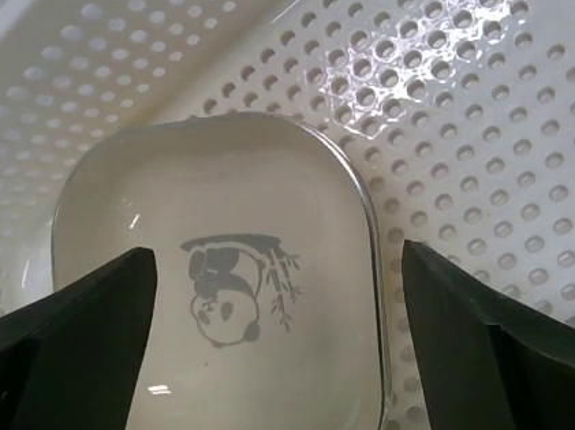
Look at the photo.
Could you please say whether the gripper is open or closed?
The gripper is open.
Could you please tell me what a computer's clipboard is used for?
It temporarily holds things you copy or cut so that you can paste them elsewhere.
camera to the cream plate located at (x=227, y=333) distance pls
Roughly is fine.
It's about 239 mm away.
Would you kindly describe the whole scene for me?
The camera looks down into a white plastic basket covered in small round holes. A cream, plate-like item with rounded corners and a grey panda and bamboo design lies inside it. Two dark gripper fingers come in from the lower left and lower right.
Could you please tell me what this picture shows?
A cream, rounded-square item that looks like a plate, with a grey panda design, sits in a white perforated plastic basket between two dark gripper fingers.
